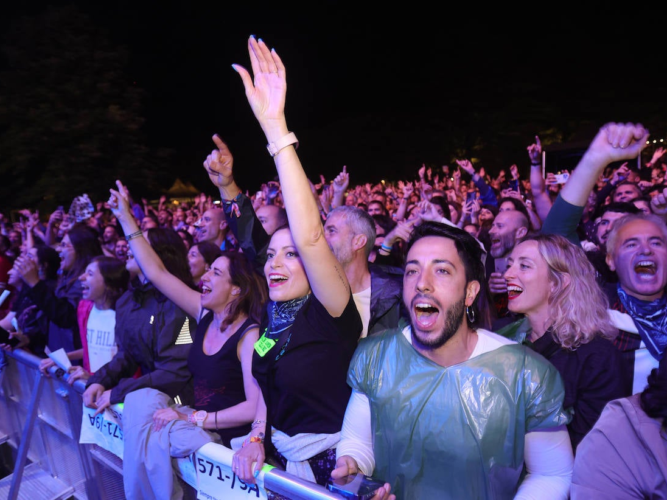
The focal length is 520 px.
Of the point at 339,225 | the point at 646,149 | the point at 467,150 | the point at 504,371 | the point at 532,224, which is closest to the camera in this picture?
the point at 504,371

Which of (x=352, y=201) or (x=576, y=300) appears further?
(x=352, y=201)

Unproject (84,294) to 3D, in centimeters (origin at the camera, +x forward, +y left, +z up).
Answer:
(373, 172, -31)

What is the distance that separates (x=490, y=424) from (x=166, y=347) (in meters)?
2.07

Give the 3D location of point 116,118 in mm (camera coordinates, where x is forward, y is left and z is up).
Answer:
(19002, 7674, 4678)

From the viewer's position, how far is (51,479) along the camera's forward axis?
3688mm

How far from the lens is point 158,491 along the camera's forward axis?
7.92 feet

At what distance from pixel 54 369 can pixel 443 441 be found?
2753 mm

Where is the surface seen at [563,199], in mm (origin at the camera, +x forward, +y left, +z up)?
(2721, -1232, 273)

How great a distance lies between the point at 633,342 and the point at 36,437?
3952 mm

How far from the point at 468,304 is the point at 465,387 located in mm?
300

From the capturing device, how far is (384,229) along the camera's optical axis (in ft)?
17.5

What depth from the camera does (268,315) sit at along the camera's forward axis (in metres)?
2.21

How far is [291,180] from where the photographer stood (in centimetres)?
183

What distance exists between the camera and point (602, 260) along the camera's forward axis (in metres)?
3.16

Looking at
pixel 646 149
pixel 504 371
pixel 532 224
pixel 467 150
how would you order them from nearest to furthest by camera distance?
1. pixel 504 371
2. pixel 532 224
3. pixel 646 149
4. pixel 467 150

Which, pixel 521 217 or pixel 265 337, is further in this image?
pixel 521 217

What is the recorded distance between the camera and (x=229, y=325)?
2.71 meters

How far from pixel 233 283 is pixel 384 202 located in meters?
6.73

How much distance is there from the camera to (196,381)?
8.81 ft

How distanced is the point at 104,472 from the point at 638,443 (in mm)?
2961

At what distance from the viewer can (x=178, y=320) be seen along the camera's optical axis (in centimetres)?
310

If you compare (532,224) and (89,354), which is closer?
(89,354)
